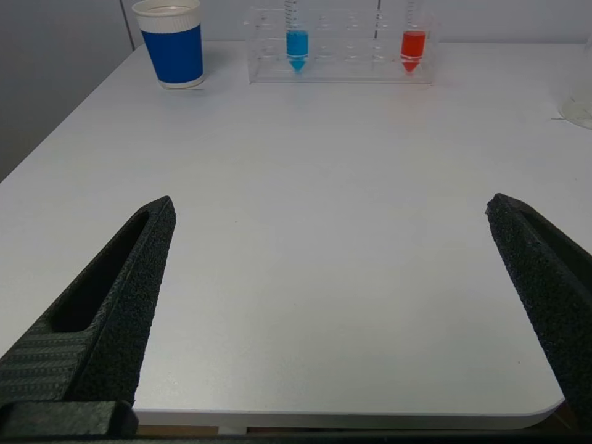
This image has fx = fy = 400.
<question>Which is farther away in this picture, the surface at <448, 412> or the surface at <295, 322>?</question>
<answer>The surface at <295, 322></answer>
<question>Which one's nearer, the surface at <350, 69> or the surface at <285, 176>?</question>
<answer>The surface at <285, 176></answer>
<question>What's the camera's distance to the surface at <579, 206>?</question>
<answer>12.7 inches</answer>
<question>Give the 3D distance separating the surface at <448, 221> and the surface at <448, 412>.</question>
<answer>6.0 inches</answer>
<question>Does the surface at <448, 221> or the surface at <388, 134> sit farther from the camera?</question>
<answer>The surface at <388, 134></answer>
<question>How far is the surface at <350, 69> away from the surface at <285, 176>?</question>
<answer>9.8 inches</answer>
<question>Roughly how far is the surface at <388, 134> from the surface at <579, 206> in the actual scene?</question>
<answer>7.3 inches</answer>
